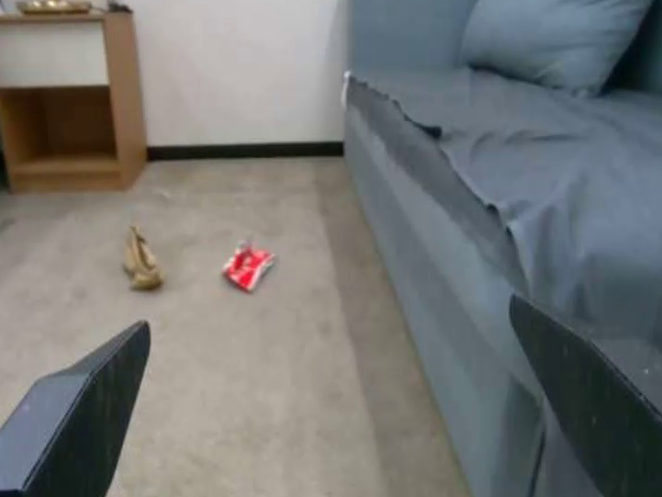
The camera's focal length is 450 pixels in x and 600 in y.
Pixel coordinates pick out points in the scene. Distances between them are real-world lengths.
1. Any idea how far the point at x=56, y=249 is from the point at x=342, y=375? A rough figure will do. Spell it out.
Three feet
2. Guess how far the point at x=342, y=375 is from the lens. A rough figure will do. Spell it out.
Three feet
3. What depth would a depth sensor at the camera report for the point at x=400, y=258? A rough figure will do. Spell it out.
Three feet
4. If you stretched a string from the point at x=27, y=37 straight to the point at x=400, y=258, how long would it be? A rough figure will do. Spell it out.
Four feet
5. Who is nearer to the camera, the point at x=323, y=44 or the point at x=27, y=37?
The point at x=27, y=37
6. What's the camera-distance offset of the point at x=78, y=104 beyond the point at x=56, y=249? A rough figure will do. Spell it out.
Two feet
